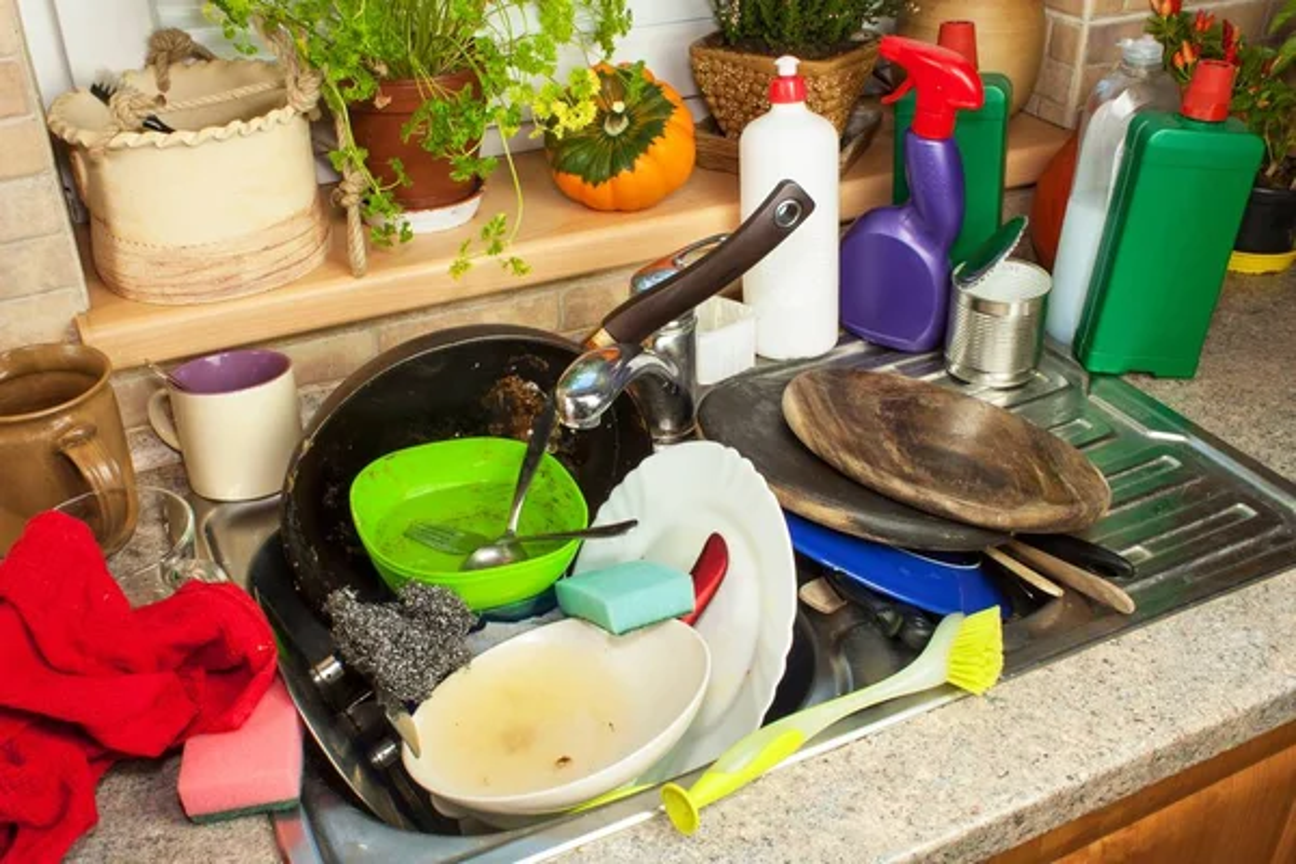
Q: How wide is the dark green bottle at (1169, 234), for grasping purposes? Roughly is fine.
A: About 0.1 m.
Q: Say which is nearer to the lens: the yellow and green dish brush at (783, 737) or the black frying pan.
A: The yellow and green dish brush.
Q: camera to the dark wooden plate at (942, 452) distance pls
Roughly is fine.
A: About 1.4 m.
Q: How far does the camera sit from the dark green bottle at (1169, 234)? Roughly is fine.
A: About 1.5 m.
